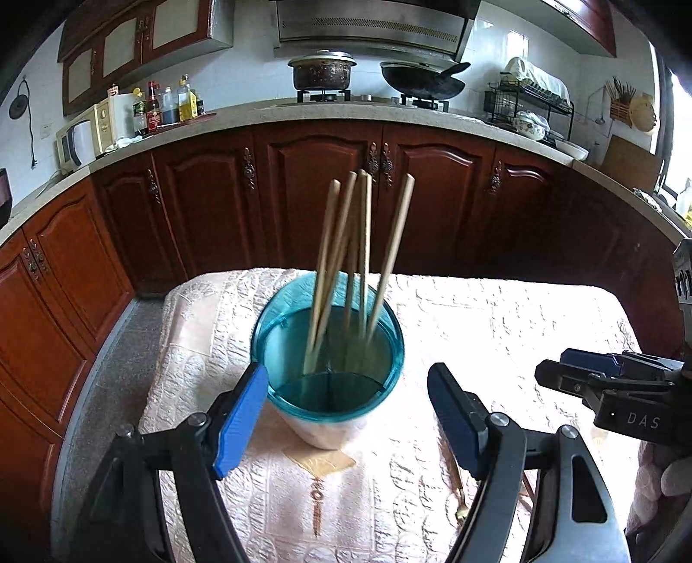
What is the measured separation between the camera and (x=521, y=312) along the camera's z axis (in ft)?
1.138

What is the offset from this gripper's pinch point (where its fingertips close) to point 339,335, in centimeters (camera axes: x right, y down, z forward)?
(-0.5, 0.0, 11.1)

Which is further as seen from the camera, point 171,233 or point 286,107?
point 171,233

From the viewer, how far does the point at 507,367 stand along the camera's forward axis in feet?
1.022

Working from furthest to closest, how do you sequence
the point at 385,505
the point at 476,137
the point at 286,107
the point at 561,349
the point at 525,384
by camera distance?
the point at 476,137 → the point at 286,107 → the point at 561,349 → the point at 525,384 → the point at 385,505

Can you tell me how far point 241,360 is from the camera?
30.2 cm

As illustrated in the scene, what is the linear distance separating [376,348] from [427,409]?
0.402 ft

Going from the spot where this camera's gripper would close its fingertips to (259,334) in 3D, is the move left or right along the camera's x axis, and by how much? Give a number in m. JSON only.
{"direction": "left", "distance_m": 0.069}

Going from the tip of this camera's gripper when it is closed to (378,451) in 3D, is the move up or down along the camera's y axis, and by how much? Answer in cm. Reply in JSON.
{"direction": "down", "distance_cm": 12.4}

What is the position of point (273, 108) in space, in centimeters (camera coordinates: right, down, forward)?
(-20.9, -55.0, 60.8)

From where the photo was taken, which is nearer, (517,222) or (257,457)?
(257,457)

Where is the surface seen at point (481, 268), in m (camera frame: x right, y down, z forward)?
(0.577, -0.124, 1.019)

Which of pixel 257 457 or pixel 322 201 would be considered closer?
pixel 257 457

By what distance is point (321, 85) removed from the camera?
0.715 meters

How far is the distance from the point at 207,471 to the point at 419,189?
35.66 inches

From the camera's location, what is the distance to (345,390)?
20.6 cm

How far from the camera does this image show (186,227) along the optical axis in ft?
2.842

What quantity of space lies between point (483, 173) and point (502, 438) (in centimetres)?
94.4

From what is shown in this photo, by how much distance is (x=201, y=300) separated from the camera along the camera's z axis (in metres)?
0.340

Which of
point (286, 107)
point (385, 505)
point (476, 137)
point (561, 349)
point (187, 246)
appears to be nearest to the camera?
point (385, 505)

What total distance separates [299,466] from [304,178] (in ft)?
2.588

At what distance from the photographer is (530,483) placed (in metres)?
0.187

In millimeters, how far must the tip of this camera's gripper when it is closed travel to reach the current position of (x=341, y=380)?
82

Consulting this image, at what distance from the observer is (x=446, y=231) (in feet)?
3.002

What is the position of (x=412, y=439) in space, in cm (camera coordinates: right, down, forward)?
(7.2, 15.2, 24.9)

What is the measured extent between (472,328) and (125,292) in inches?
56.56

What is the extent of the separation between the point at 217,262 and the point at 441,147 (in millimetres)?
936
